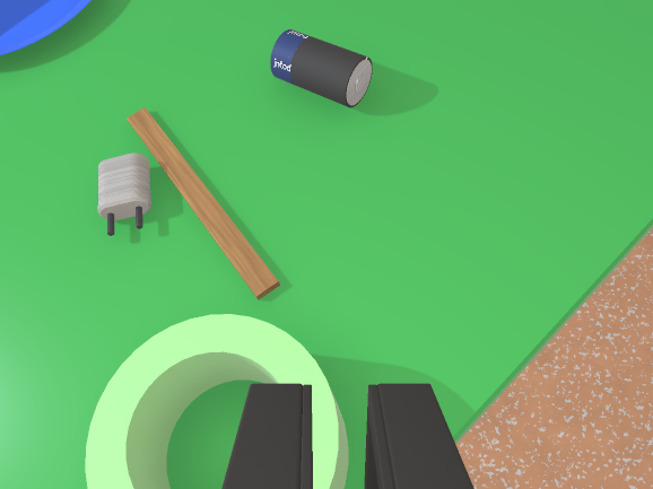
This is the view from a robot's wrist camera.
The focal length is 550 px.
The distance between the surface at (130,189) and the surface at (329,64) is 0.148 metres.
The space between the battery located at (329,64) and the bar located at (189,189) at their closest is 0.084 metres.
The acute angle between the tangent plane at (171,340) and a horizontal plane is 0 degrees.
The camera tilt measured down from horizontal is 60 degrees.
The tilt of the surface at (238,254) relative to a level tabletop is 0 degrees.
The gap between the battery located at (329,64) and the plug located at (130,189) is 0.103 metres.
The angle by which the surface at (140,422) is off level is 90 degrees.
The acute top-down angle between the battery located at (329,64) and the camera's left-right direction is 34 degrees.
